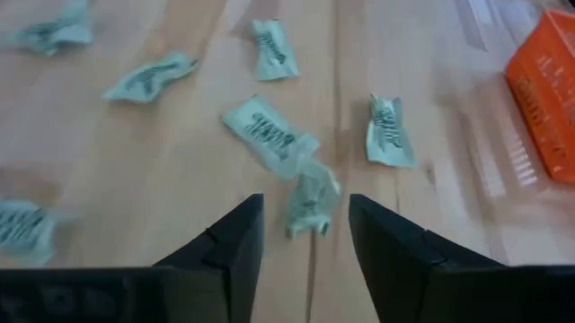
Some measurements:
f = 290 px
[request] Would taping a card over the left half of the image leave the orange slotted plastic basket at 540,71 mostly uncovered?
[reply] yes
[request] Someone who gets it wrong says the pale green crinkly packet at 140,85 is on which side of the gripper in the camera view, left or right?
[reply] right
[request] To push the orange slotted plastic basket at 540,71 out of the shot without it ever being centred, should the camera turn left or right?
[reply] left
